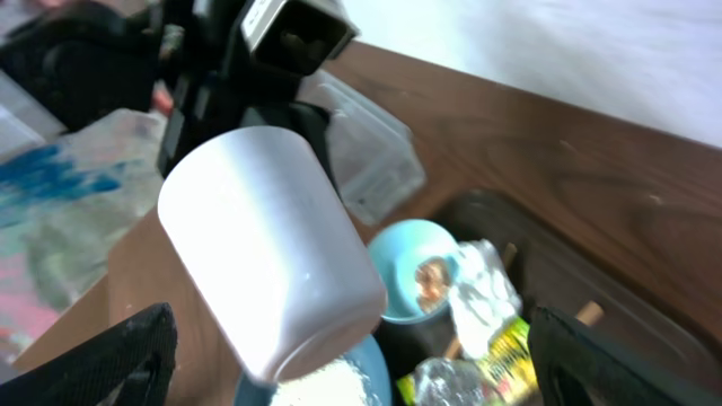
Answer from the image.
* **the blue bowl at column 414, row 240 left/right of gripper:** Right.
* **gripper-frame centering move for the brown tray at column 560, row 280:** Right: 0.202 m, down: 0.153 m.
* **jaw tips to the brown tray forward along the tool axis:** 0.229 m.
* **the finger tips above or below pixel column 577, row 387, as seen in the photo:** Above.
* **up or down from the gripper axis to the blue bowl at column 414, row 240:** Down.
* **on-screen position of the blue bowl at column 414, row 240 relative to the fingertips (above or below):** Above.
